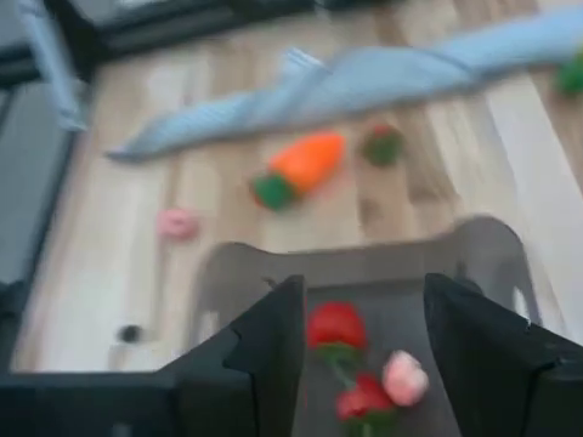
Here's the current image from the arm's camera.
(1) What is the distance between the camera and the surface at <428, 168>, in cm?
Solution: 33.5 centimeters
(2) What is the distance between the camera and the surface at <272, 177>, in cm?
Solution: 33.8 centimeters
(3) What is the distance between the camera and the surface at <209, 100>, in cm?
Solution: 45.6 centimeters
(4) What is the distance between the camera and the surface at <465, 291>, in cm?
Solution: 8.8 centimeters
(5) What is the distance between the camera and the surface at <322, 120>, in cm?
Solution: 38.7 centimeters
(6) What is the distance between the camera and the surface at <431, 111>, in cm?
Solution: 36.1 centimeters
